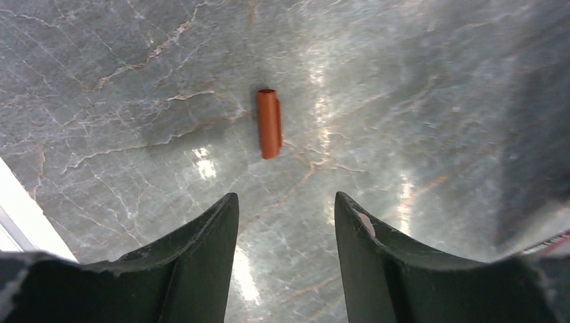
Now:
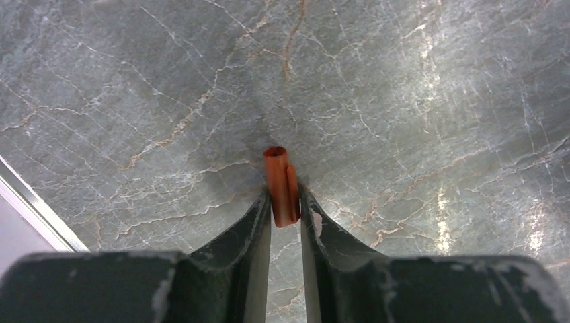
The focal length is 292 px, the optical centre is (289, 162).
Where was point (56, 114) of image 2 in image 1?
[20, 22]
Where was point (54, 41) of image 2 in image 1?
out of view
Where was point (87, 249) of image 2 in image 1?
[22, 187]
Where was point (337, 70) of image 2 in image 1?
[289, 21]
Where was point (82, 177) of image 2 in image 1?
[36, 97]
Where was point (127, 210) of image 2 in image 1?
[83, 138]
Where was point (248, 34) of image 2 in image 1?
out of view
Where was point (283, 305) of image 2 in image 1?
hidden
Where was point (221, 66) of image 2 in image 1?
[201, 2]
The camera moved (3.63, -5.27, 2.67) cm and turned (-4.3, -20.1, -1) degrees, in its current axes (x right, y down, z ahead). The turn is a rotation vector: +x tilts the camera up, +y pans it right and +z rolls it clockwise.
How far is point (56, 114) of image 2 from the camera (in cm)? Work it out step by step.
Same point in image 1: (20, 22)
Lens distortion: small
Without the rotation = (20, 22) rotated by (4.3, 20.1, 1) degrees = (164, 24)
Disparity in x = 164 - 56 = 108 px
Pixels from centre = 164 - 289 = -125 px
Depth = (focal length × move right - pixels from centre × move ahead) / disparity = (292 × 3.63 - (-125) × 2.67) / 108 = (1059.96 - (-333.75)) / 108 = 1393.71 / 108 = 12.9 cm
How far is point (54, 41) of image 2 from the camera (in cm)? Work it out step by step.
Same point in image 1: out of view, so can't triangulate
Depth ≈ 11.3 cm
